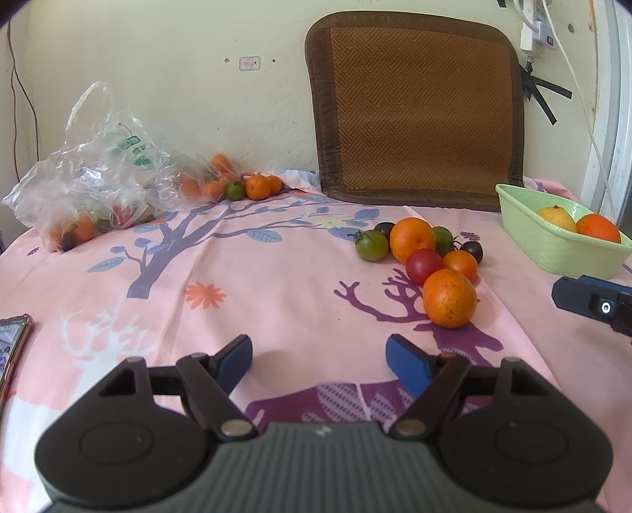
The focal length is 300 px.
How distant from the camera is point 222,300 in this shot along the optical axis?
0.202m

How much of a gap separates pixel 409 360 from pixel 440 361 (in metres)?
0.017

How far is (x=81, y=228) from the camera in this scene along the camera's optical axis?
0.920 ft

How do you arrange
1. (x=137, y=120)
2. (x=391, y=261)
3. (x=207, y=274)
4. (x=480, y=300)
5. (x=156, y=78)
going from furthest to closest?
(x=156, y=78) > (x=137, y=120) > (x=391, y=261) > (x=207, y=274) > (x=480, y=300)

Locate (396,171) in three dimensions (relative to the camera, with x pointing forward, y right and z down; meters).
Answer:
(0.457, 0.122, -0.166)

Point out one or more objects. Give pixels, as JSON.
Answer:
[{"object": "phone", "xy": [12, 347]}]

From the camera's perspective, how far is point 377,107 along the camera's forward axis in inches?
15.98

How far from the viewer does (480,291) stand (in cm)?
21.0

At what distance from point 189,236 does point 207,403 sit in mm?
260

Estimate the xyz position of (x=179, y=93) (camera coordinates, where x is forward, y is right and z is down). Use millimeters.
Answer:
(381, -239, -298)

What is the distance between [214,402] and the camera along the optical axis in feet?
0.227

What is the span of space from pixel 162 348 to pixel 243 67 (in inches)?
16.83

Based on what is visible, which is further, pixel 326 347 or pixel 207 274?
pixel 207 274

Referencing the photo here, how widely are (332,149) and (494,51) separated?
350 mm

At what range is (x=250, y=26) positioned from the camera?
0.331m

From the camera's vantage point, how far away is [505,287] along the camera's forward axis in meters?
0.219

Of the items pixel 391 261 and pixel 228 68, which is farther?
pixel 228 68

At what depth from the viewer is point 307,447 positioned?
0.053 meters
